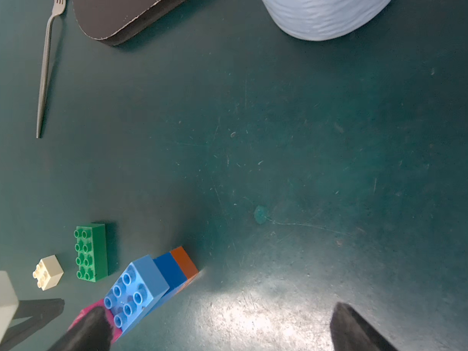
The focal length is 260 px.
Compared with 8 centimeters, is the green brick @ (x=90, y=234) narrower? Write 1 for yes and 0 for no. 1
Keeping the camera still, which direction would the green brick @ (x=90, y=234) have to move to be centred left-to-right in the image? Answer left or right. Right
